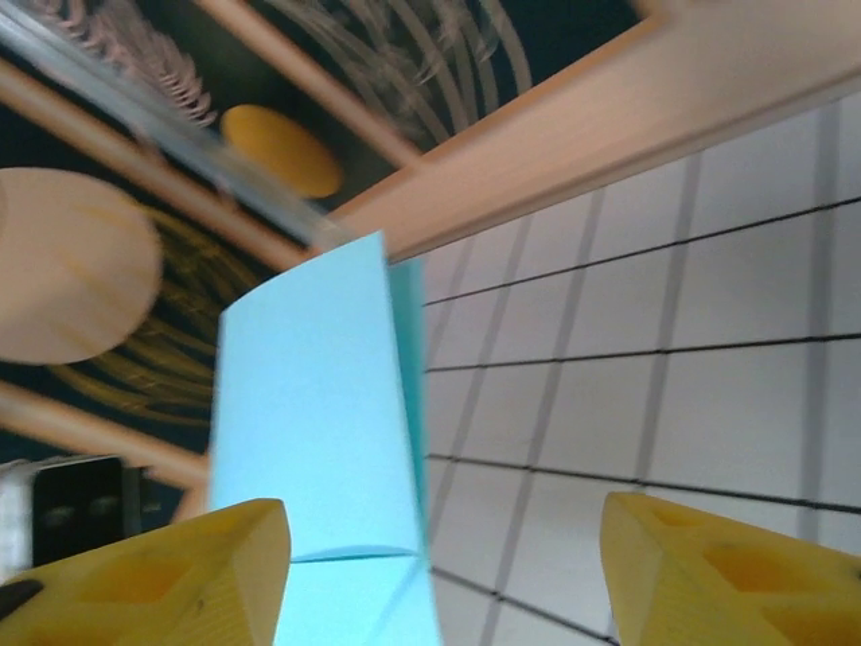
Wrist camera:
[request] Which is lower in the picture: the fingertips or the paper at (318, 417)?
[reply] In the picture, the fingertips appear lower than the paper at (318, 417).
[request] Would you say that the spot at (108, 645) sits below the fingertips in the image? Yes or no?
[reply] Yes.
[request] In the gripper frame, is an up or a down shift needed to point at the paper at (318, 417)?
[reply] The gripper should go down.
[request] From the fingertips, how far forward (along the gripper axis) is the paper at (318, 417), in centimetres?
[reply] Around 7.3 centimetres to go.
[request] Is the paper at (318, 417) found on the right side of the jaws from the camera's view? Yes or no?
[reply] no
